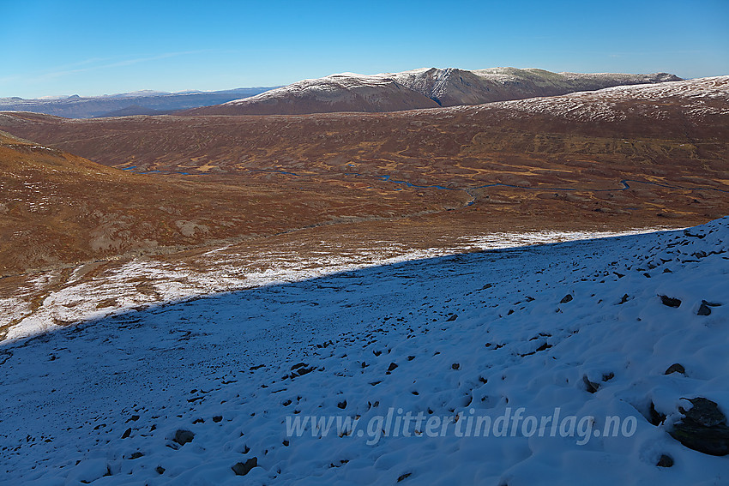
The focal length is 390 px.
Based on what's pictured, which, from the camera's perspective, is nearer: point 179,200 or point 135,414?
point 135,414

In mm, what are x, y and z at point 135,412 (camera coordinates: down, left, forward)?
(5519, 7428, 12539)

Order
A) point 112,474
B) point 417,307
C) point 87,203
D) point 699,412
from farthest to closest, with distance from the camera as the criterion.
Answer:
point 87,203 → point 417,307 → point 112,474 → point 699,412

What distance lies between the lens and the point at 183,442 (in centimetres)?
980

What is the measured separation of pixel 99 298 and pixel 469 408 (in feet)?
98.8

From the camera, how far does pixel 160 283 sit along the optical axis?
32.1m

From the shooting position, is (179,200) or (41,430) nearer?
(41,430)

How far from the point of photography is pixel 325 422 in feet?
31.6

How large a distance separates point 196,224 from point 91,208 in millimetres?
13375

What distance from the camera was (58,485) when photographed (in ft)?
28.0

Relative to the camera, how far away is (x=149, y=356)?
728 inches

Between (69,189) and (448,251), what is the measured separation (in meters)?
53.2

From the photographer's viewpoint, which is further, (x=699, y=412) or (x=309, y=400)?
(x=309, y=400)

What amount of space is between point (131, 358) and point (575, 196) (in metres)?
80.3

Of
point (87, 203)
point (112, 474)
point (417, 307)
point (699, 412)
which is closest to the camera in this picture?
point (699, 412)

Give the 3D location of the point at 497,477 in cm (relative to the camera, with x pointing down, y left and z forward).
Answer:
(355, -201, 585)

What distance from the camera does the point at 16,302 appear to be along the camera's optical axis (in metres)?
28.8

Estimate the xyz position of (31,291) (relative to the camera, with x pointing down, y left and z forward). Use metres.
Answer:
(3.93, 27.23, 31.53)

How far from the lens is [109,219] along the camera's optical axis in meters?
48.0

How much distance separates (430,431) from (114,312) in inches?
996

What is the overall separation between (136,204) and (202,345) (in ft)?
142

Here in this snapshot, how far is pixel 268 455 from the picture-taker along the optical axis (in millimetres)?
8602

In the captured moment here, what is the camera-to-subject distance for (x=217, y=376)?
48.3 ft
